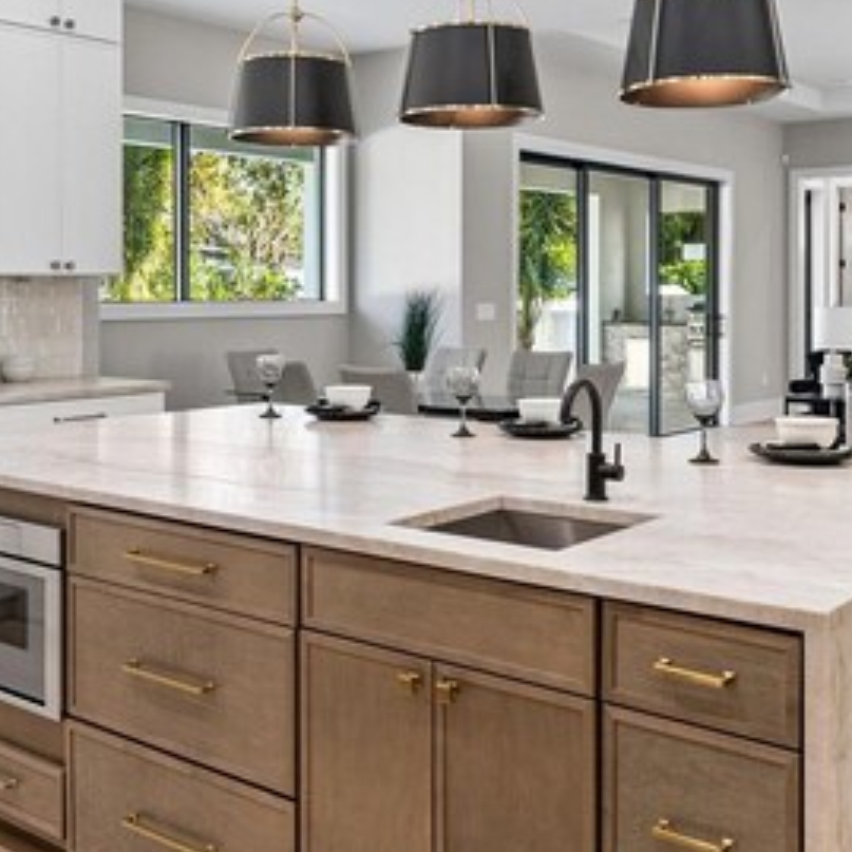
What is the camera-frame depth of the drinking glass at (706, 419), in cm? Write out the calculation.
Opposite edges: (704, 379), (704, 465)
Physical span parallel to the image plane ≈ 18.8 cm
Span in the image = 465 - 379 = 86 px
Focal length ≈ 1220 px
Distance from the camera = focal length · physical span / span in the image = 1220 · 18.8 / 86 = 266.7 cm
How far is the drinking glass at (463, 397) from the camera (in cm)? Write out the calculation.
Opposite edges: (462, 364), (462, 438)
Physical span parallel to the image plane ≈ 20.1 cm
Span in the image = 438 - 364 = 74 px
Distance from the camera = focal length · physical span / span in the image = 1220 · 20.1 / 74 = 331.4 cm
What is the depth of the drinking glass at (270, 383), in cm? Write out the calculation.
Opposite edges: (270, 351), (270, 419)
Physical span parallel to the image plane ≈ 20.8 cm
Span in the image = 419 - 351 = 68 px
Distance from the camera = focal length · physical span / span in the image = 1220 · 20.8 / 68 = 373.2 cm
